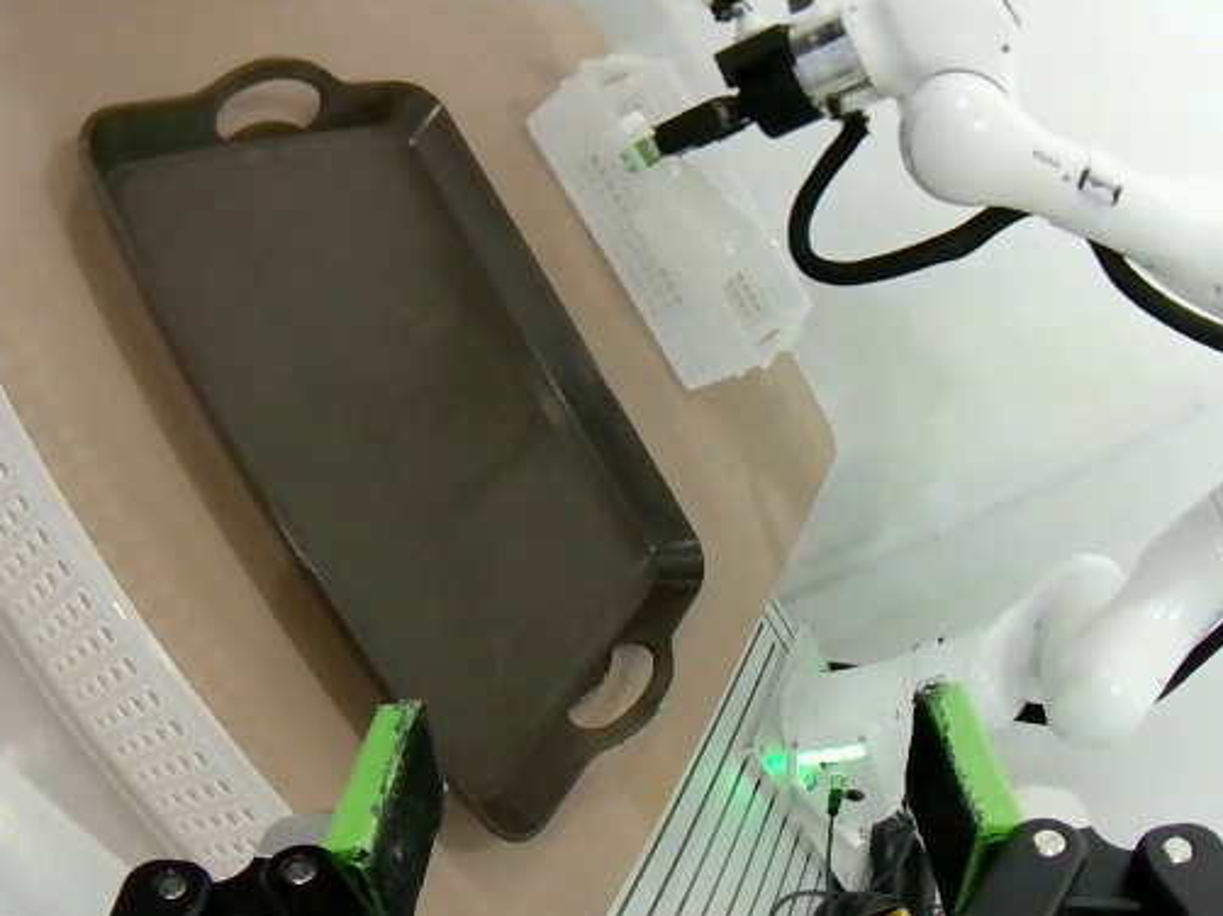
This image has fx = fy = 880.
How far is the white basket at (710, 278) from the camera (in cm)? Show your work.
Real size ≈ 27.9 cm
Opposite edges: (582, 67), (763, 365)
Size in pixels = √((763 - 582)² + (365 - 67)²) = 349 px
Depth = focal length · real size / size in pixels = 880 · 27.9 / 349 = 70.3 cm
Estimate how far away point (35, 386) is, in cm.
29.0
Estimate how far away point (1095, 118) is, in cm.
118.9
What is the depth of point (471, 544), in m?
0.462
